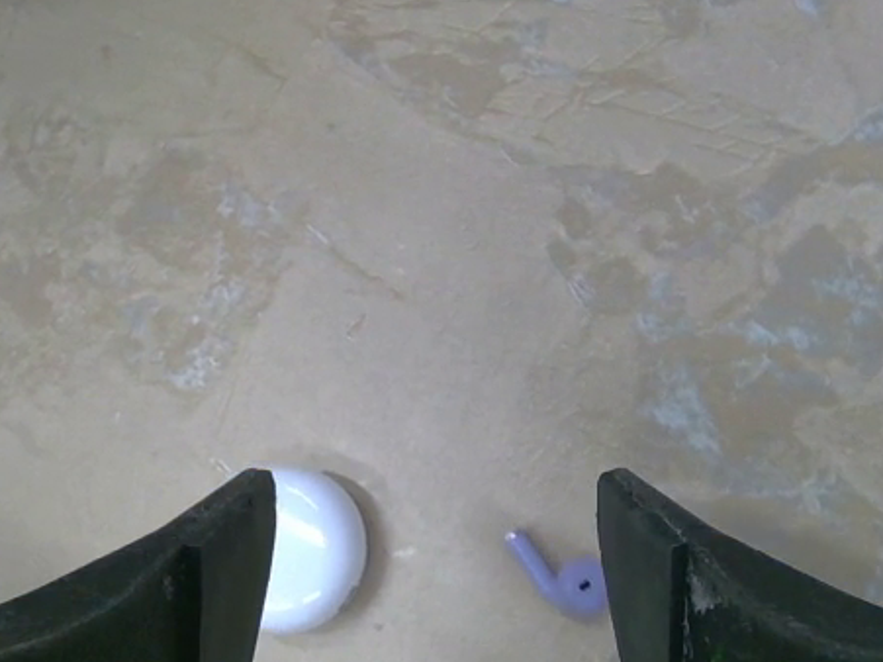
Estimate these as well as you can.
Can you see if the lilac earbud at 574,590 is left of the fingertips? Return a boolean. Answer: False
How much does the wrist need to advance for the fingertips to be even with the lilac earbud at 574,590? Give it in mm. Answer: 11 millimeters ahead.
